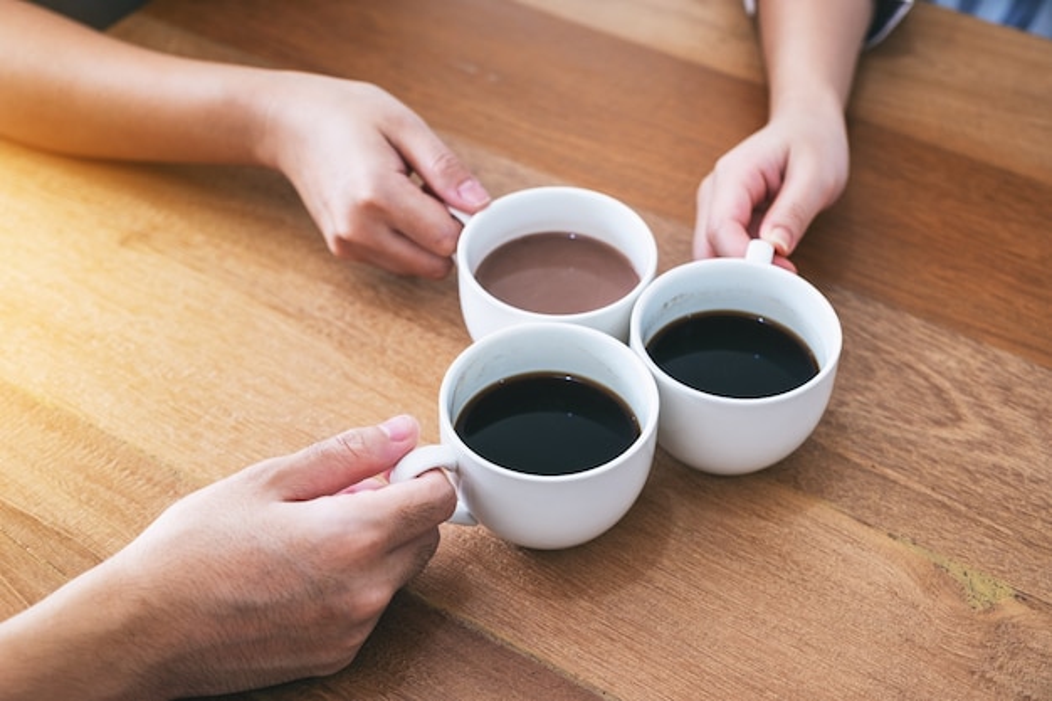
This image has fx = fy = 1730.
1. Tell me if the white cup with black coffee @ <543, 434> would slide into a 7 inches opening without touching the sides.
Yes
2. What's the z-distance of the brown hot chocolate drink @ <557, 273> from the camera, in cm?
79 centimetres
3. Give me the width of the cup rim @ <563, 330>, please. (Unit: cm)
9 centimetres
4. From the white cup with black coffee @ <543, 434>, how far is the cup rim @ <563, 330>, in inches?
2 inches
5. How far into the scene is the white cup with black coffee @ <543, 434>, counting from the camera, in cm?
71 centimetres
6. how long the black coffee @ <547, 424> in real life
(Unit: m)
0.07 metres
